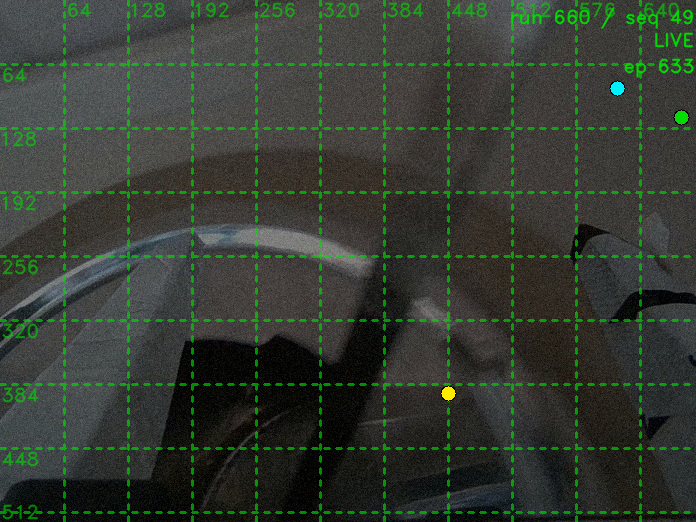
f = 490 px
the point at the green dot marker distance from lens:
17 cm
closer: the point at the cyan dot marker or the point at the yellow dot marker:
The point at the yellow dot marker
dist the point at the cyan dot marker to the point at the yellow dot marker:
13 cm
